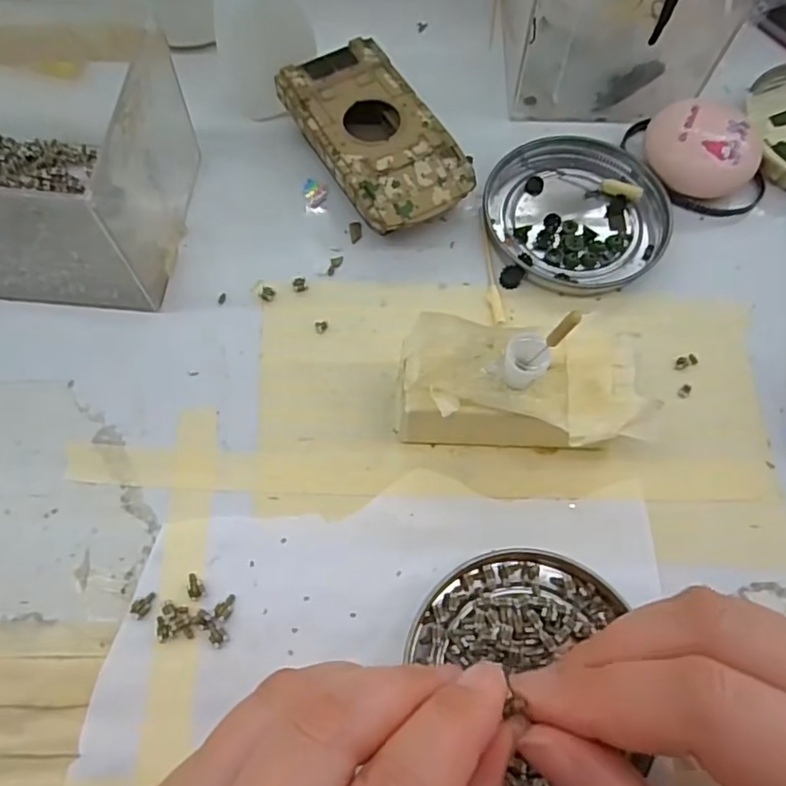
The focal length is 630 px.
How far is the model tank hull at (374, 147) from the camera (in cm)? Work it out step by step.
Edges: (322, 55), (436, 217)
True span ≈ 8.8 cm
Span in pixels = √((436 − 322)² + (217 − 55)²) = 198 px
Depth = focal length × true span / span in pixels = 630 × 8.8 / 198 = 28.0 cm
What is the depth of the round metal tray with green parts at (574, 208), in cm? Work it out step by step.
Edges: (482, 215), (671, 215)
True span ≈ 8.3 cm
Span in pixels = 671 − 482 = 189 px
Depth = focal length × true span / span in pixels = 630 × 8.3 / 189 = 27.7 cm
